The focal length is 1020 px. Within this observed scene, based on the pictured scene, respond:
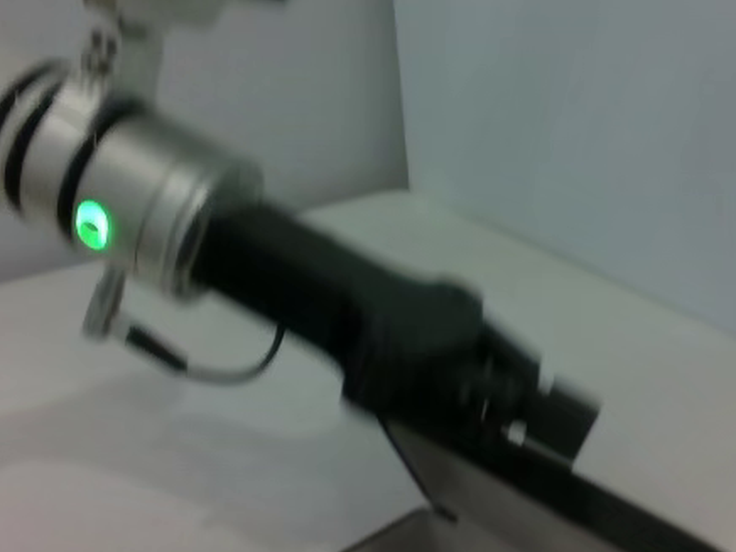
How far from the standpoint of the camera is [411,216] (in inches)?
32.88

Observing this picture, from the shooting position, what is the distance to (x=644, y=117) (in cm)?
61.5

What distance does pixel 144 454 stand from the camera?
53.8cm

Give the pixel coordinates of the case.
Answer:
(664, 549)

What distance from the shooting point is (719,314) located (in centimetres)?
60.7

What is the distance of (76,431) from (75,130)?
0.246 m

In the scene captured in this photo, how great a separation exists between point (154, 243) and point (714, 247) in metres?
0.361

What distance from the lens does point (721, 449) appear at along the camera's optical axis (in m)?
0.499

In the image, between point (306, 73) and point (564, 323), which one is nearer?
point (564, 323)

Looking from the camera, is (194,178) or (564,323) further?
(564,323)

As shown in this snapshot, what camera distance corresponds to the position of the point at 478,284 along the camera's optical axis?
0.701 meters

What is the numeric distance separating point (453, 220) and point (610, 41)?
23.9 centimetres

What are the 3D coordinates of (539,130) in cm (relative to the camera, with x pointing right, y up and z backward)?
(12.0, 10.2, -71.1)

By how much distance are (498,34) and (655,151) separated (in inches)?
6.44

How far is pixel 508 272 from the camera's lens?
0.716 meters

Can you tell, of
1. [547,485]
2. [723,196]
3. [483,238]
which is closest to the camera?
[547,485]

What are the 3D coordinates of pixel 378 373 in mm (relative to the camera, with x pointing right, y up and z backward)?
(4, -33, -342)

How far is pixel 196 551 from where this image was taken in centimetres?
45.9
